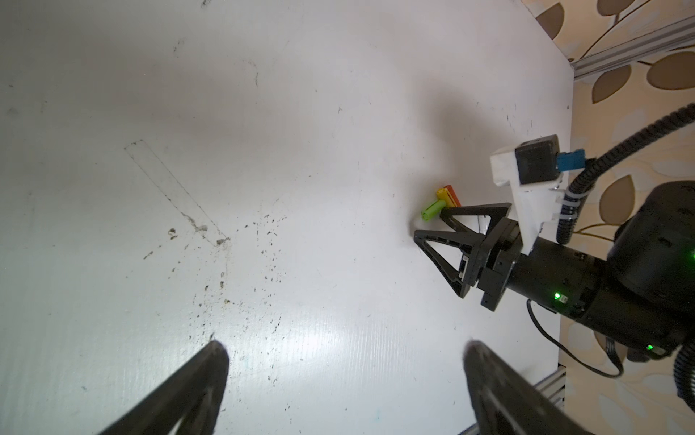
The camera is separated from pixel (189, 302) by 7.1 in.
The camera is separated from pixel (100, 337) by 6.1 in.
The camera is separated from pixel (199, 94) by 7.1 in.
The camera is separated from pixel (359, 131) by 10.2 in.
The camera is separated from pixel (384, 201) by 11.0 in.
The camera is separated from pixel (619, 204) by 22.6 in.
